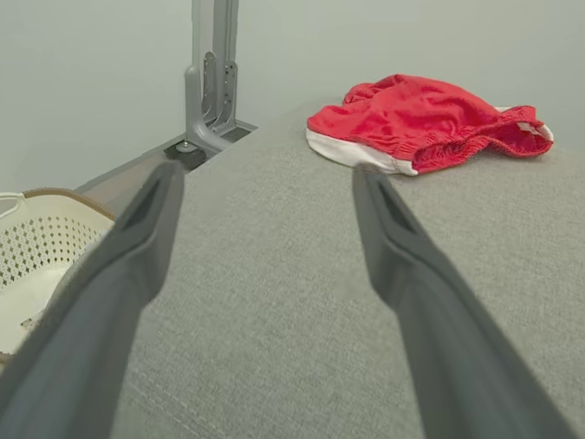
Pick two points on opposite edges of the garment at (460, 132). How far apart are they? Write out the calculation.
Actual size ≈ 23.0 cm
Edge pixels: (317, 112), (552, 145)
Apparent size = sqrt((552 - 317)^2 + (145 - 112)^2) = 237 px
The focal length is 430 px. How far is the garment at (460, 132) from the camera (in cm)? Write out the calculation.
Depth = focal length * actual size / apparent size = 430 * 23.0 / 237 = 41.7 cm
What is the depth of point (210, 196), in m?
0.336
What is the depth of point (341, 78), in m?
0.855
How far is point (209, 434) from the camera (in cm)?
18.7
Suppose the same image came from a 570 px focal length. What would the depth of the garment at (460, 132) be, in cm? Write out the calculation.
Depth = focal length * actual size / apparent size = 570 * 23.0 / 237 = 55.3 cm
